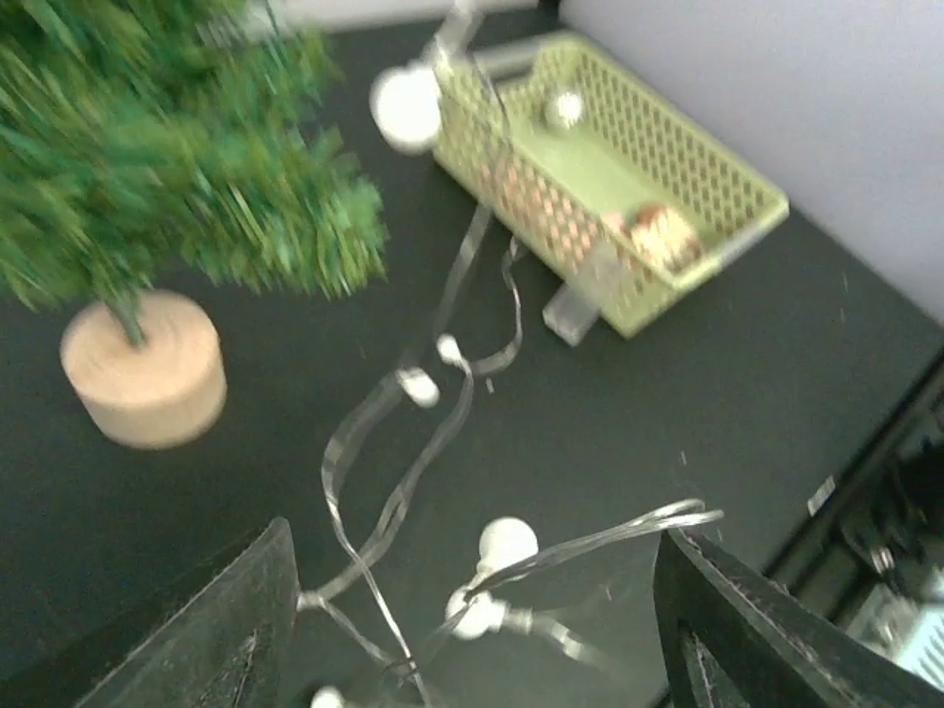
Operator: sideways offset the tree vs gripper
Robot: 100 millimeters left
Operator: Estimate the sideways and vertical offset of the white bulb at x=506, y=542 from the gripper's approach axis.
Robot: 17 millimeters right, 199 millimeters down
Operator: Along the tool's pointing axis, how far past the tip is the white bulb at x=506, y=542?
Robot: 216 millimeters
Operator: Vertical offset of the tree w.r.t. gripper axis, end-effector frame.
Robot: 54 millimeters up
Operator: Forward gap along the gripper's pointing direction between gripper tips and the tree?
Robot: 111 millimeters
